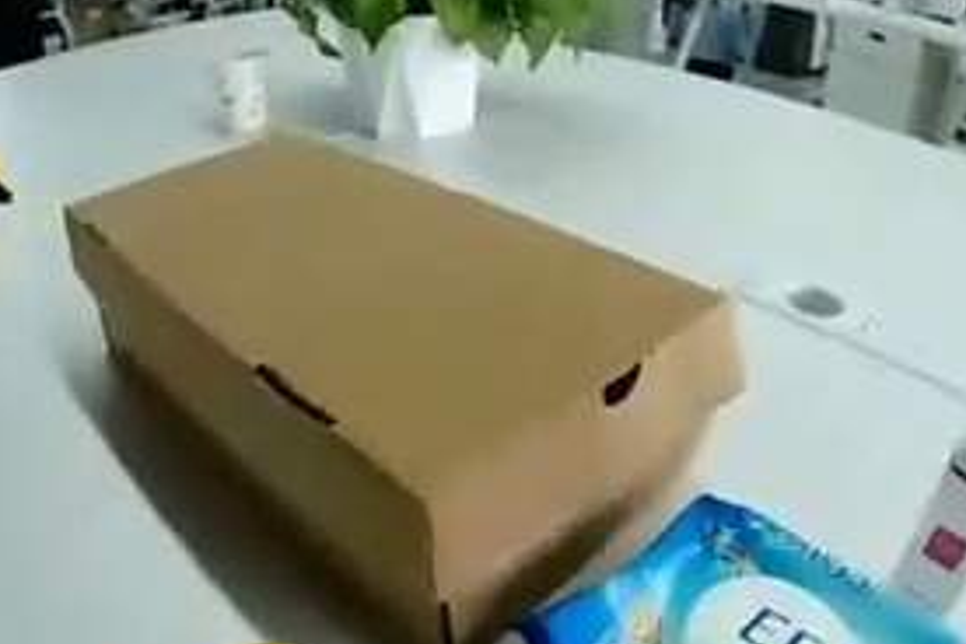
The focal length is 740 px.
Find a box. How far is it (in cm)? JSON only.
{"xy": [449, 383], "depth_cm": 21.5}
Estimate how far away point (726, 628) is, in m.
0.21
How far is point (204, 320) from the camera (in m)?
0.24
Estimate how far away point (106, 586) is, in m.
0.24
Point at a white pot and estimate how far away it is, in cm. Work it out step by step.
Position in the image: (411, 85)
Opposite edges: (348, 84), (477, 71)
Apparent size = sqrt((477 - 348)^2 + (84 - 71)^2) = 130 px
True size: about 13.4 cm
Depth = focal length * true size / apparent size = 740 * 13.4 / 130 = 76.3 cm
